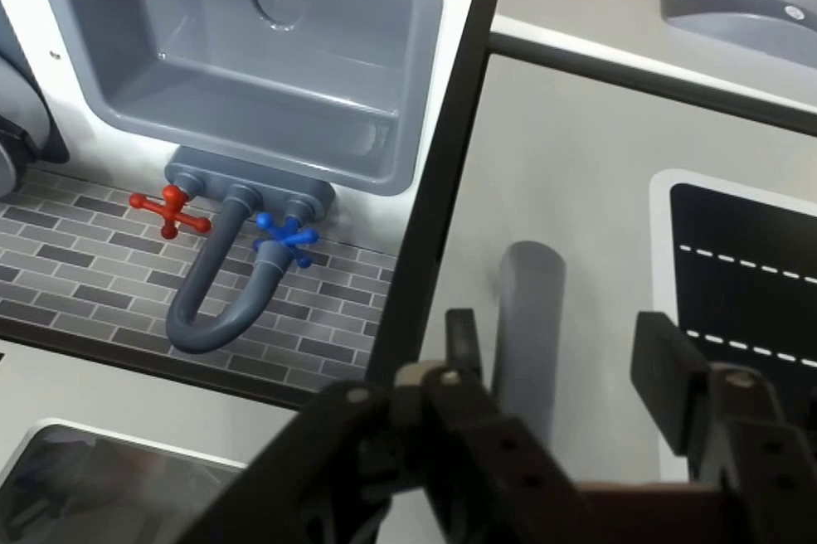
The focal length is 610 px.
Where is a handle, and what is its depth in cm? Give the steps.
Location: (531, 307)
Edge pixels: (496, 339), (558, 345)
Span in pixels = √((558 - 496)² + (345 - 339)²) = 62 px
Actual span ≈ 1.6 cm
Depth = focal length × actual span / span in pixels = 610 × 1.6 / 62 = 15.7 cm
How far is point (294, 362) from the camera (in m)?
0.47
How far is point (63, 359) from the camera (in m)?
0.32
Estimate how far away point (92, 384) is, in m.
0.31
